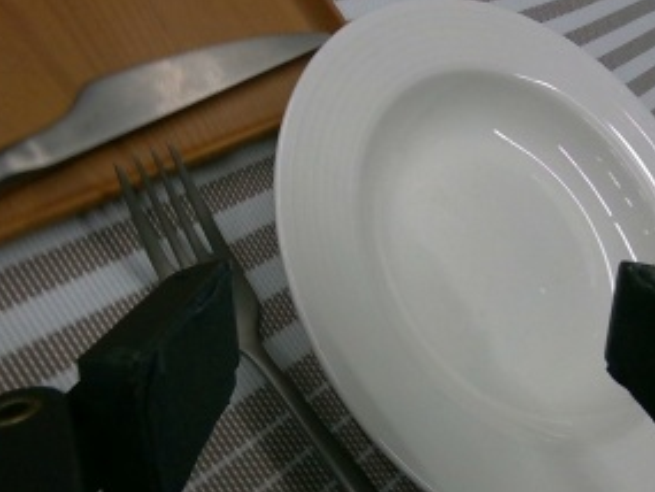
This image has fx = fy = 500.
Q1. If I'm looking through this camera, how far away is the spot at pixel 440,318?
A. 0.182 m
B. 1.524 m
C. 0.750 m
D. 0.369 m
A1. A

Q2. How far is the spot at pixel 467,120 from where the picture was taken?
A. 0.689 m
B. 0.214 m
C. 0.316 m
D. 0.466 m
A2. B

Q3. Which is closest to the camera between the spot at pixel 329,343 and the spot at pixel 426,70?
A. the spot at pixel 329,343
B. the spot at pixel 426,70
A3. A

Q4. the camera and the spot at pixel 205,56 less than 0.11 m apart?
A. No
B. Yes
A4. A

Q5. At what distance from the camera does the spot at pixel 642,474 appear?
A. 0.155 m
B. 0.252 m
C. 0.410 m
D. 0.669 m
A5. A

